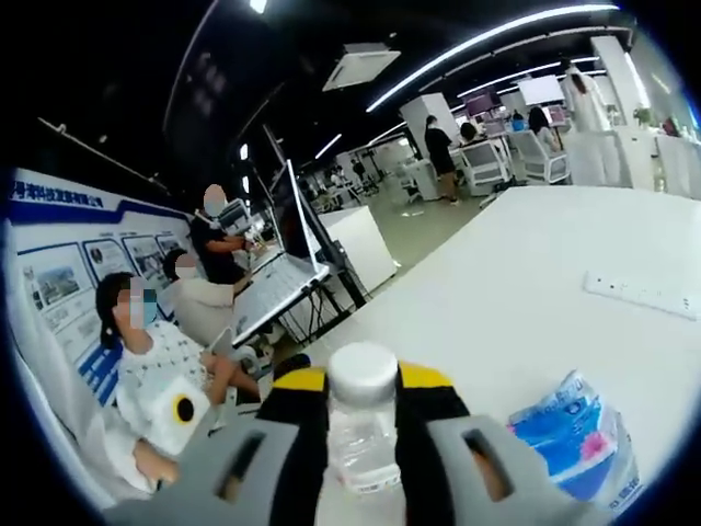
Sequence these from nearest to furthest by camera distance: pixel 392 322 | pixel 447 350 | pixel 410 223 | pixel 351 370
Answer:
pixel 351 370 < pixel 447 350 < pixel 392 322 < pixel 410 223

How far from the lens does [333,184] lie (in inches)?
205.18

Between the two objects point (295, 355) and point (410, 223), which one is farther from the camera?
point (410, 223)

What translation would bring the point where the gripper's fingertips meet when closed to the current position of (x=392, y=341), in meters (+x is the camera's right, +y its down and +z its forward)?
(0.051, 0.090, 0.294)

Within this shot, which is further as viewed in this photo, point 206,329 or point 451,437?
point 206,329

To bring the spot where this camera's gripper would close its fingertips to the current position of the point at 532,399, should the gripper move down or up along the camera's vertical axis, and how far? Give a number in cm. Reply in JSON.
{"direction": "down", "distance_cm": 11.1}

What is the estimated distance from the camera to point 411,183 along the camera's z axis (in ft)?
14.490

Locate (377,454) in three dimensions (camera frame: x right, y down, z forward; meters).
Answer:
(0.022, 0.247, 0.225)

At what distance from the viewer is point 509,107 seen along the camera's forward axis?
10.733 ft

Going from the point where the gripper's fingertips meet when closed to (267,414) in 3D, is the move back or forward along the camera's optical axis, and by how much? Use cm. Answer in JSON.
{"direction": "back", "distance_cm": 6.9}

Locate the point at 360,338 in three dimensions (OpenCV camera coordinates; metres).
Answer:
(0.001, 0.155, 0.476)

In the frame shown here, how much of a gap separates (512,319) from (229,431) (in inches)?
15.87

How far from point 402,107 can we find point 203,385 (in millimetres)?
6405

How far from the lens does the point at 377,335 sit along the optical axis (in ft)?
1.499

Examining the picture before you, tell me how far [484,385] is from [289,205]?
0.512 metres

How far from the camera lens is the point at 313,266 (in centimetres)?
47.9

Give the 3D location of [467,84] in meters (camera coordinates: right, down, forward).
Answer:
(2.540, -4.300, 3.741)

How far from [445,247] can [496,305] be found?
1.043 feet

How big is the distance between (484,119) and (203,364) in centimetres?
404.0

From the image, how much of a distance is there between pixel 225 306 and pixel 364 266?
1258 millimetres

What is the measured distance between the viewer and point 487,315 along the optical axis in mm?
358

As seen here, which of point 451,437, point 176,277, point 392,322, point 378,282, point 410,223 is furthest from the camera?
point 410,223

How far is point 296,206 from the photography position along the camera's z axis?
450mm

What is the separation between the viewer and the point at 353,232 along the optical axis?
1998 mm

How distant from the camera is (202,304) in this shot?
128.4 centimetres

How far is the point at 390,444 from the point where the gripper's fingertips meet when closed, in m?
0.209
